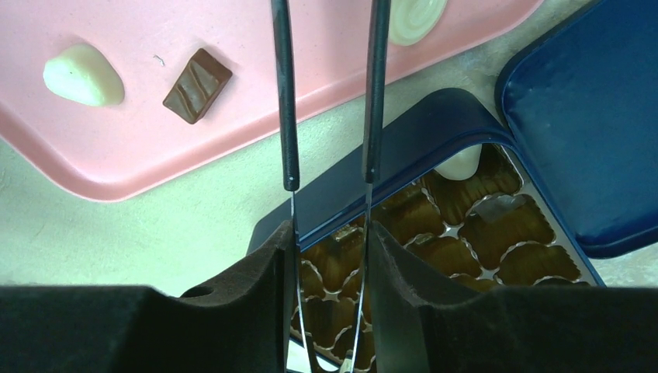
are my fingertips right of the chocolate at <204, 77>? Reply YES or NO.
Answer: YES
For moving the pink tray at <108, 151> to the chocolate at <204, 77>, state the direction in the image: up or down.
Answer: Up
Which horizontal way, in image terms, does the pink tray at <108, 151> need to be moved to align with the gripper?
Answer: Right
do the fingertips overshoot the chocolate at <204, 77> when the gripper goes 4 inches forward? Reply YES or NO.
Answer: YES
